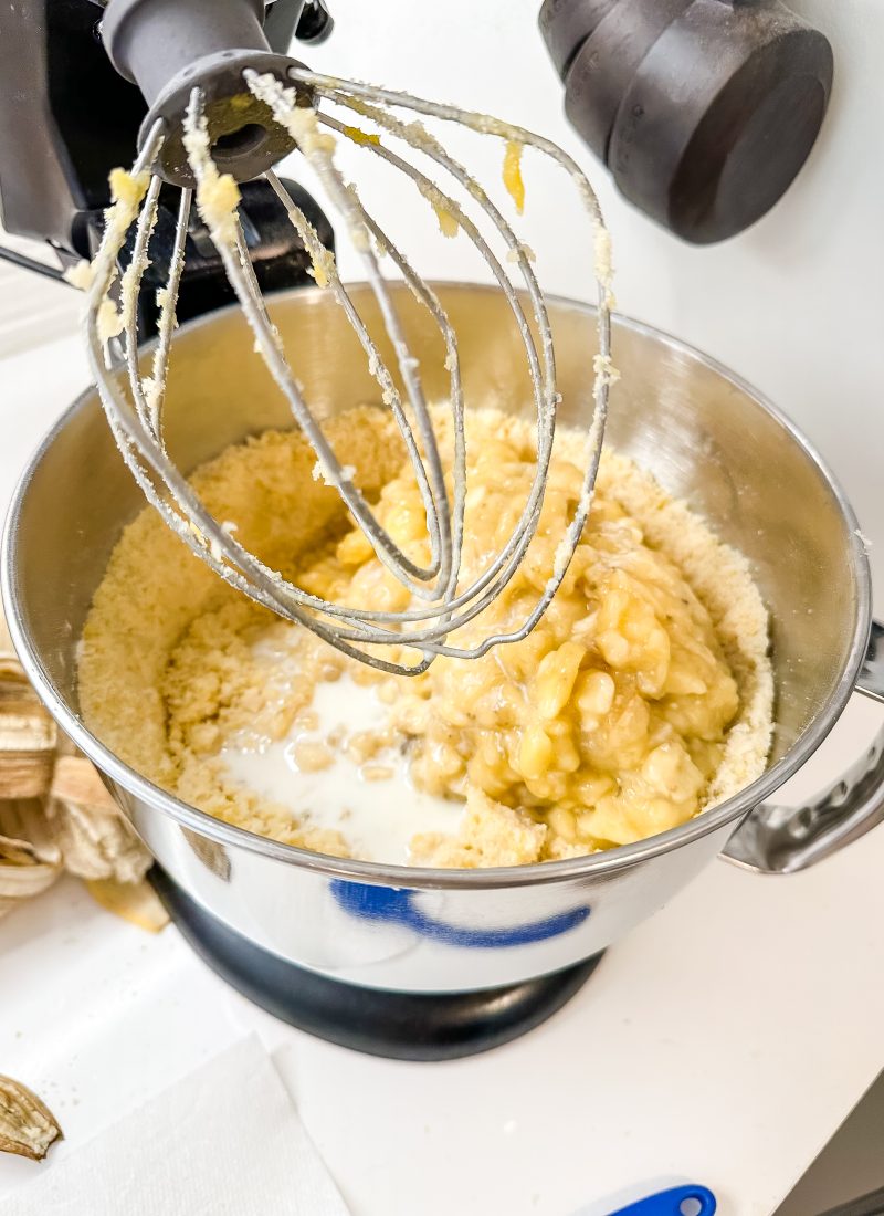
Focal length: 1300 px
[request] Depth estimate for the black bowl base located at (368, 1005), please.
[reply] about 36.9 cm
